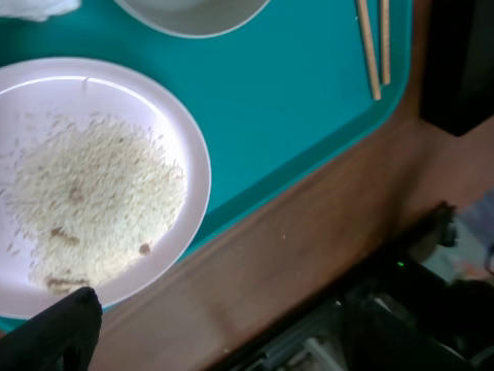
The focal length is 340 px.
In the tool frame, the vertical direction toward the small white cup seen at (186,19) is up.
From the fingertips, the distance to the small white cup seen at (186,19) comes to 0.16 m.
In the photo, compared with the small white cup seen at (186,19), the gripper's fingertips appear lower.
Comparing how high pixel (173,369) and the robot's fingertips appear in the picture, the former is lower.
